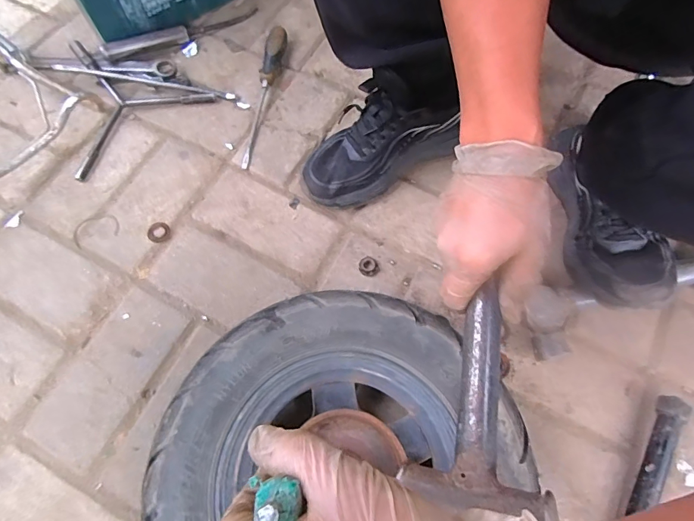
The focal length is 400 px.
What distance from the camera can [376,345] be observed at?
393mm

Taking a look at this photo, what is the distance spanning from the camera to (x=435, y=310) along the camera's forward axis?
1.619 ft

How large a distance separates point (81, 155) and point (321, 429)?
0.50 m

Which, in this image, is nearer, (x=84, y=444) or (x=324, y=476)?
(x=324, y=476)

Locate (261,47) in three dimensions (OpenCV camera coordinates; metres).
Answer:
(-0.138, -0.345, 0.652)

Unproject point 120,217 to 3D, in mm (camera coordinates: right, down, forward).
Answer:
(-299, -57, 536)

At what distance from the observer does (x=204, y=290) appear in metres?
0.50

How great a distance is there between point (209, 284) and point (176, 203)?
4.98 inches

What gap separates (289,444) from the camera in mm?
185

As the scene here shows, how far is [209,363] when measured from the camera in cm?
38.3

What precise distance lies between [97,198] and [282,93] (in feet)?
1.00

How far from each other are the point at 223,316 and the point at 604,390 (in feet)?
1.49

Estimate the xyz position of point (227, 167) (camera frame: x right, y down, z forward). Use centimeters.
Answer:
(-16.7, -13.0, 56.5)

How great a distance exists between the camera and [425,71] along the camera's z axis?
1.420 ft

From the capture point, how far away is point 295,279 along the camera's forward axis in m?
0.51

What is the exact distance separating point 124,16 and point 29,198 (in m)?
0.30

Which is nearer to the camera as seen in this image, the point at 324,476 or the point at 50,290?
the point at 324,476

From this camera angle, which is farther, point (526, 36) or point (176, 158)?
point (176, 158)

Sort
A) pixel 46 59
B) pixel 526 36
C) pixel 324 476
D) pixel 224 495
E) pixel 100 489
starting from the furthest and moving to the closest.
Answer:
pixel 46 59
pixel 100 489
pixel 224 495
pixel 526 36
pixel 324 476

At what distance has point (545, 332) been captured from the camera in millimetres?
447

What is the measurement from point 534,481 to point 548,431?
0.11 metres

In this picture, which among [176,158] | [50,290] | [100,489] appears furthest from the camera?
[176,158]

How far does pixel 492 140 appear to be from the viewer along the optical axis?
27.0cm
